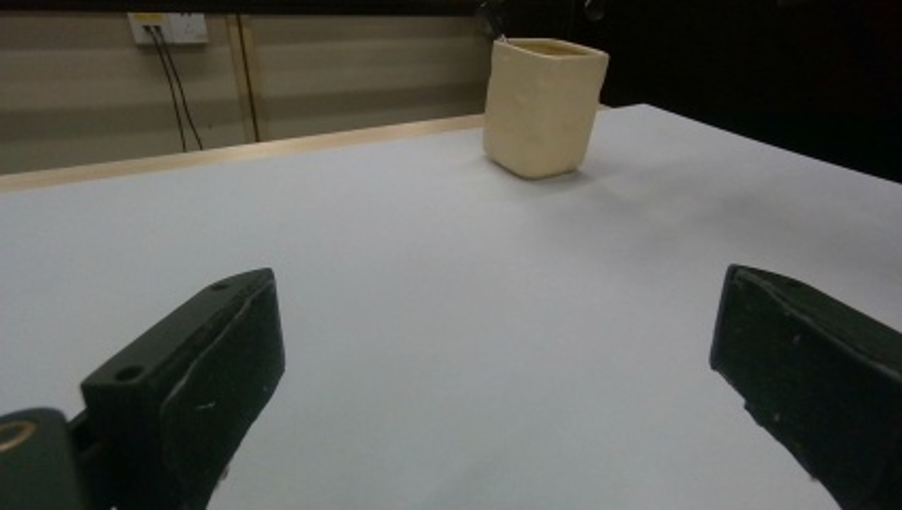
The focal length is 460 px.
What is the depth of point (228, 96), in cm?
136.2
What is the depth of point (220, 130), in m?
1.394
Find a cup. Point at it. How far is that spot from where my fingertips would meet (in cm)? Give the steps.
Where the fingertips would meet: pixel (491, 286), depth: about 11.4 cm
Cup: pixel (549, 71), depth: about 36.7 cm
Forward = object depth - fingertip depth = 36.7 - 11.4 = 25.3 cm
Right of the fingertips: about 6.9 cm
Down from the fingertips: about -15.5 cm
Straight-line distance = sqrt(forward^2 + right^2 + down^2) = sqrt(25.3^2 + 6.9^2 + (-15.5)^2) = 30.5 cm
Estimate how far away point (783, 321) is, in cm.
7.5
